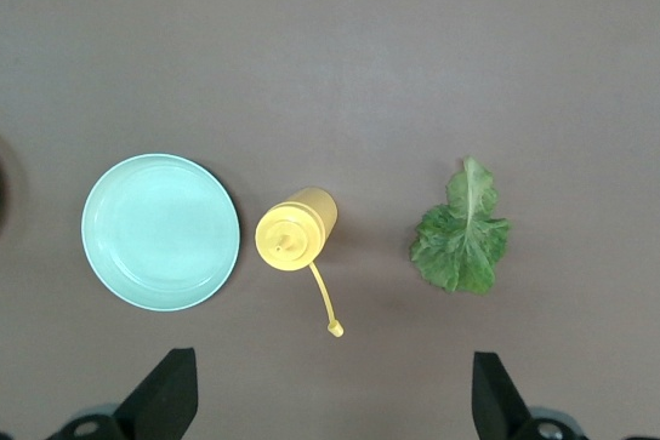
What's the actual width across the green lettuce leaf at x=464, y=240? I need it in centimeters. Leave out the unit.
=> 10.7
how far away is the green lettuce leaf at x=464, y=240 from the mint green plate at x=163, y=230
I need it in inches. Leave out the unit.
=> 15.0
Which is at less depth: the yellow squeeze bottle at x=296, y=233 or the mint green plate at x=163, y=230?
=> yellow squeeze bottle
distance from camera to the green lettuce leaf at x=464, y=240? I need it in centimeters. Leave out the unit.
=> 58.1
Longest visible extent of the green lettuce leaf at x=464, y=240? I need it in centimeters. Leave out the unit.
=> 15.7
